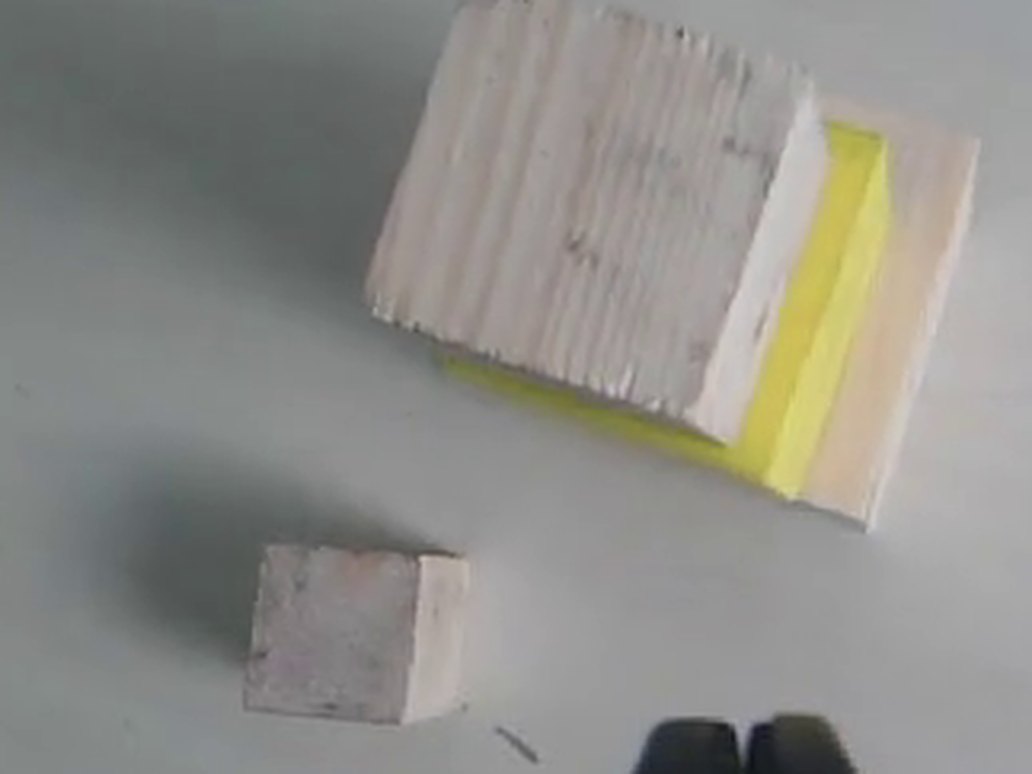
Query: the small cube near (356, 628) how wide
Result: 5.0 cm
